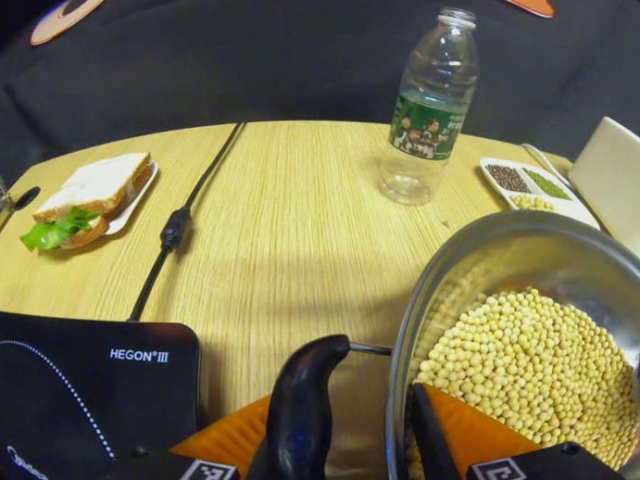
Say which is nearer to the lens: the table at (287,228) or the spot at (276,297).
=> It looks like the spot at (276,297) is nearer.
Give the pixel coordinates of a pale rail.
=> I don't see any pale rail in this image.
Please tell me the depth of the soybeans at (535,366) as seen from the camera. Roughly is fine.
=> Depth: 5in.
Can the camera see the silvery steel pot right now? Return a boolean.
=> True
